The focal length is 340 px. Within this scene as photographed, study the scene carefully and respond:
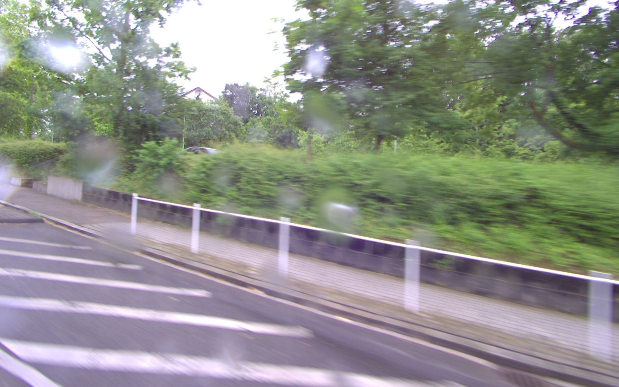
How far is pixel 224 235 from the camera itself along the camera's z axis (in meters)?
8.60

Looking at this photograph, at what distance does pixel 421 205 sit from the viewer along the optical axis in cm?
702

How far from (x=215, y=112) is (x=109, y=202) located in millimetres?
39387

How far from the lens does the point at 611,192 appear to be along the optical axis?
6.78m

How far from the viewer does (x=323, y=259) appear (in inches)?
286

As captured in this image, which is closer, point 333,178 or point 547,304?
point 547,304

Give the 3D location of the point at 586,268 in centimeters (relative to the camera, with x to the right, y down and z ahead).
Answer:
(476, 124, 594)

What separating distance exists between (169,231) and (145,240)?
125cm

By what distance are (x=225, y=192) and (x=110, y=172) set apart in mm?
5791

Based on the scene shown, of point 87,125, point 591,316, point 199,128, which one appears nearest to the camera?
point 591,316

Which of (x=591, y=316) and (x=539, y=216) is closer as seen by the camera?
(x=591, y=316)

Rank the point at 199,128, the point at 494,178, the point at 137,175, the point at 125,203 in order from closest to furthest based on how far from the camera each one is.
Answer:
1. the point at 494,178
2. the point at 125,203
3. the point at 137,175
4. the point at 199,128

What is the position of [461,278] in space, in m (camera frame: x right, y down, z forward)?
(2.73, 1.46, 6.17)

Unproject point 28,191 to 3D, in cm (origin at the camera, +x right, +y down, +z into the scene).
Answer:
(-1205, -9, 1444)

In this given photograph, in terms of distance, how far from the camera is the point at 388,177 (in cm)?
752

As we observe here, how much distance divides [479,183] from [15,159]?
20729 millimetres

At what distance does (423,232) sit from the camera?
691cm

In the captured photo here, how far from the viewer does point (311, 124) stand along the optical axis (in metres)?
10.3

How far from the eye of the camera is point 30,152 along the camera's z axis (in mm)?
16757

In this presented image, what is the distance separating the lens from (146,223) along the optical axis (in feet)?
30.6

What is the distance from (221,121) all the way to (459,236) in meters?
46.2

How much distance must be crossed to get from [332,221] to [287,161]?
91.1 inches

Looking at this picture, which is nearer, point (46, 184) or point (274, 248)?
point (274, 248)
